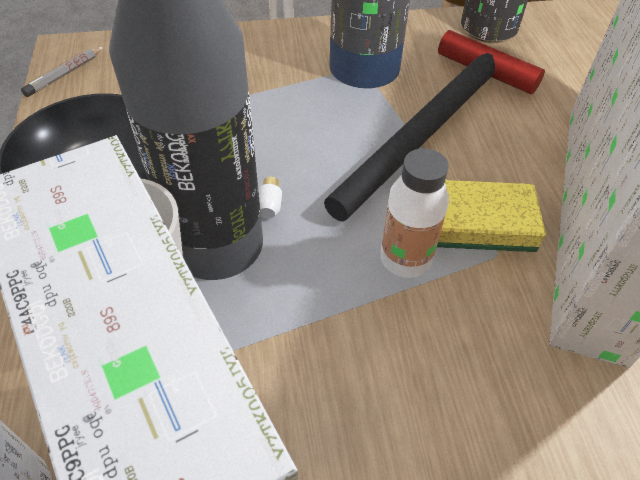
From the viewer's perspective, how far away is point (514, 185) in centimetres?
49.7

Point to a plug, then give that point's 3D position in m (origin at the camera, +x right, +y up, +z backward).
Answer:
(270, 197), at (-0.041, 0.035, -0.489)

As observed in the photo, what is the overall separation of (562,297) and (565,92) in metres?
0.280

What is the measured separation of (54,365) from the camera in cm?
19.3

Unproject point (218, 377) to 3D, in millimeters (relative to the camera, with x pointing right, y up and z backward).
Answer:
(-33, -44, -191)

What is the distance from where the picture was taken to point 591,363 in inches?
16.66

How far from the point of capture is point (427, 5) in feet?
7.171

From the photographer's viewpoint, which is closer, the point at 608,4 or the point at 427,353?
the point at 427,353

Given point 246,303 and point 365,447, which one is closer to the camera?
point 365,447

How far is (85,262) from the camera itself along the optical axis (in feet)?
0.717

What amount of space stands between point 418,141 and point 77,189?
0.357 meters

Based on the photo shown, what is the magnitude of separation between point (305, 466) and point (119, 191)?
224 mm

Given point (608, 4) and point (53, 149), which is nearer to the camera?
point (53, 149)

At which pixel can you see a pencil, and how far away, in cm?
[59, 72], 61.0 cm

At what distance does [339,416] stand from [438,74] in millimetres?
392

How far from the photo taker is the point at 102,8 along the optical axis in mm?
2143

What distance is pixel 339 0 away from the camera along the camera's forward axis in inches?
21.79

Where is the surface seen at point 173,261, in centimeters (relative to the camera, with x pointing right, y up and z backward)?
(-5.4, -0.8, -21.9)

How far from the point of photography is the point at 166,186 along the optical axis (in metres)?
0.384
